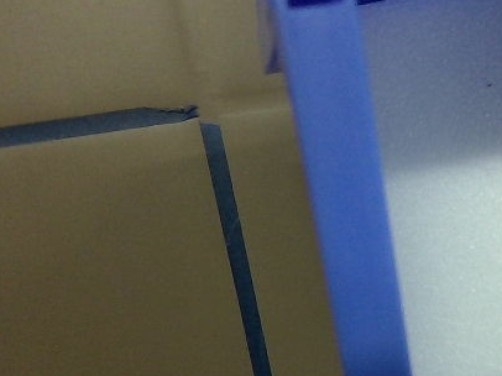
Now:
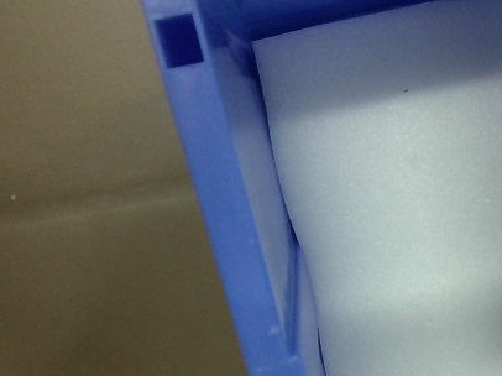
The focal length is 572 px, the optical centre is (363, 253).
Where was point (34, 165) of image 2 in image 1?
out of view
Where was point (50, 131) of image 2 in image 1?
out of view
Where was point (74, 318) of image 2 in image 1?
out of view
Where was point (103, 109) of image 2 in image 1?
out of view
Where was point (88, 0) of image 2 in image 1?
out of view
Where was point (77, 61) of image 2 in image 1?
out of view
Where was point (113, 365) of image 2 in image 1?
out of view
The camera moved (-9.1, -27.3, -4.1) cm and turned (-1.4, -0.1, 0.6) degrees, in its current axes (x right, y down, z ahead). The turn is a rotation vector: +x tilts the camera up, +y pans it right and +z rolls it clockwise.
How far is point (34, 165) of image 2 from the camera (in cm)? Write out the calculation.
Match in image 1: out of view, so can't triangulate
Depth ≈ 25.8 cm
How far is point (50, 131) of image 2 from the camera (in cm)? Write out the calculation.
Match in image 1: out of view, so can't triangulate
Depth ≈ 25.5 cm
